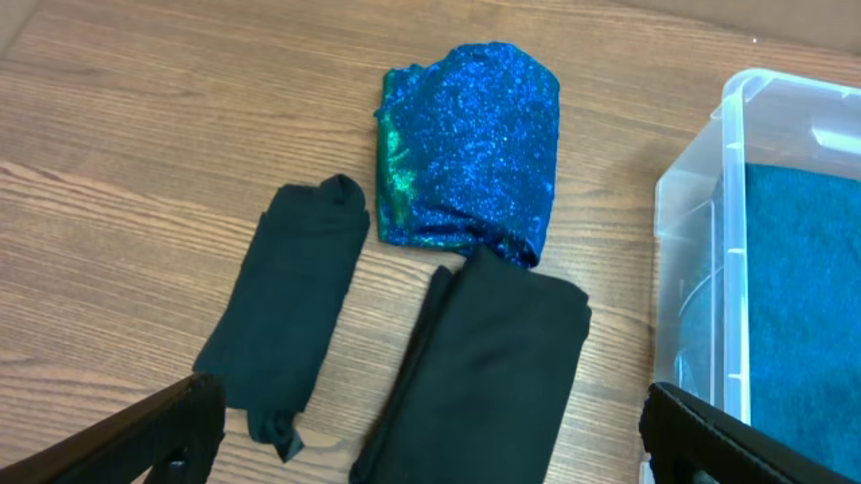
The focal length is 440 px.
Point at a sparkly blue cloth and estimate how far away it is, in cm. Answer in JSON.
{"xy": [467, 114], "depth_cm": 37.6}
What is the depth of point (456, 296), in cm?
34.6
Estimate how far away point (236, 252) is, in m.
0.403
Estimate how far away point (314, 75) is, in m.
0.470
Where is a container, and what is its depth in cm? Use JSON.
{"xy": [784, 123], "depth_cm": 35.1}
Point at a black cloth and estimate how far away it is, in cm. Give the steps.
Position in the image: (267, 344)
Endpoints: (246, 409), (314, 188)
Apparent size = sqrt((314 - 246)**2 + (409 - 188)**2) = 231 px
Physical size ~ 18.7 cm
Depth = focal length * physical size / apparent size = 440 * 18.7 / 231 = 35.6 cm
